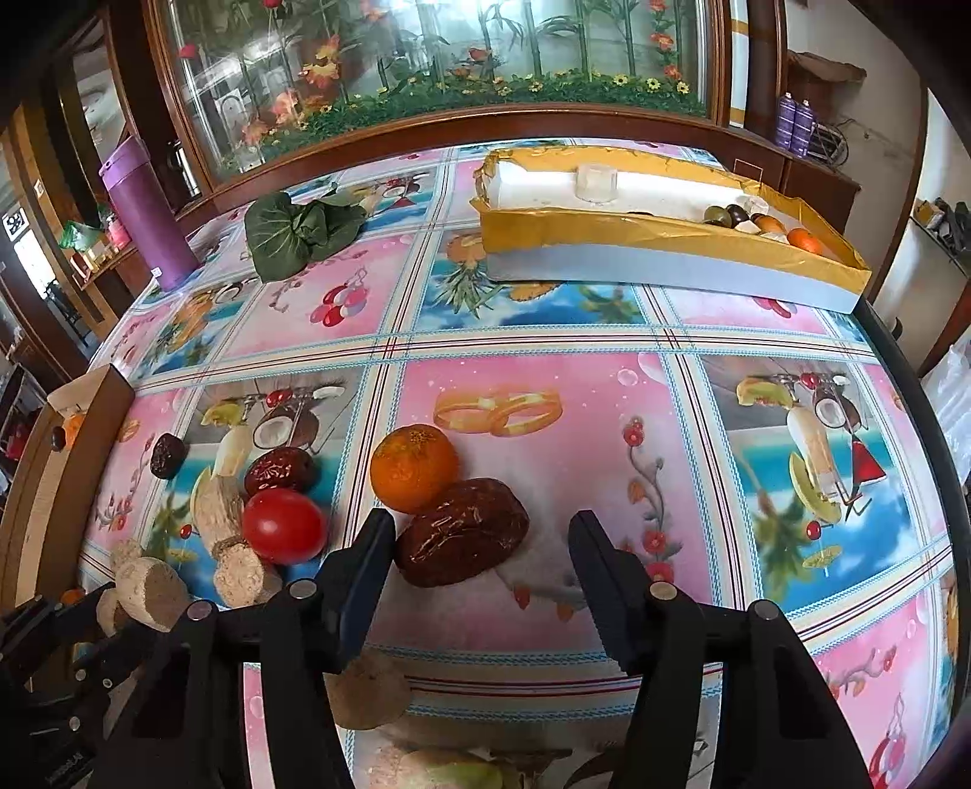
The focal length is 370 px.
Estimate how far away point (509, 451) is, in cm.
14.6
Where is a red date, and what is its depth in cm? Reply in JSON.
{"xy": [465, 539], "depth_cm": 10.7}
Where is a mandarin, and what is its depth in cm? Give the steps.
Position in the image: (414, 467)
Endpoints: (378, 498), (446, 436)
Size in pixels = √((446 − 378)² + (498 − 436)²) = 92 px
Actual size ≈ 3.2 cm
Distance = focal length × actual size / size in pixels = 370 × 3.2 / 92 = 12.9 cm
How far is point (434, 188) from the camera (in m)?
0.326
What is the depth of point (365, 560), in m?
0.086
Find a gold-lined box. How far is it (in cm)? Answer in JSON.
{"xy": [607, 233], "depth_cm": 16.7}
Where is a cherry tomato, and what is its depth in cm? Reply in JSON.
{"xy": [284, 525], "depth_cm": 11.2}
